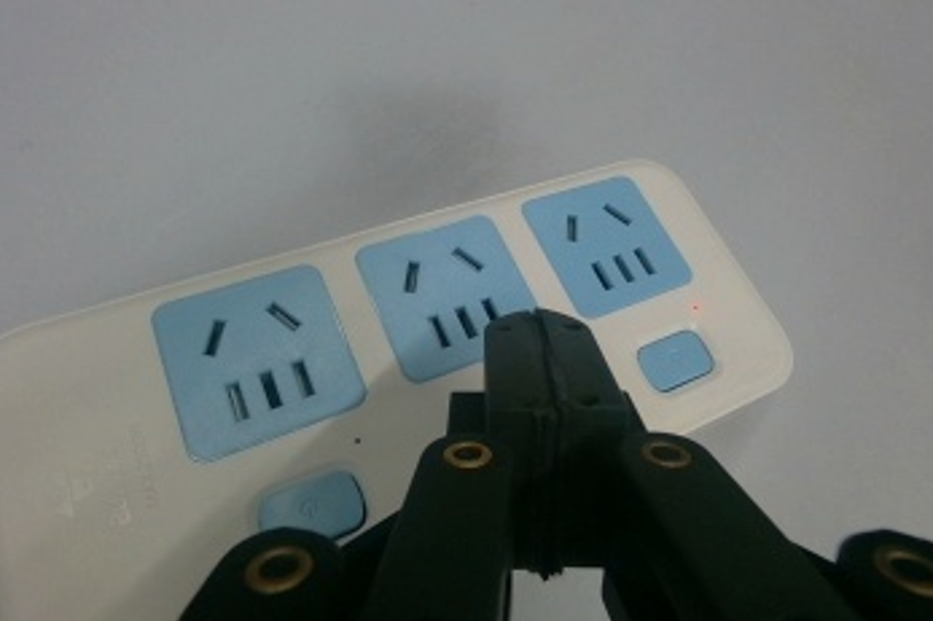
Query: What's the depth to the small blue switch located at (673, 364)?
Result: 132 millimetres.
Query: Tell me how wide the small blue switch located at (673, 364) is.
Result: 11 millimetres.
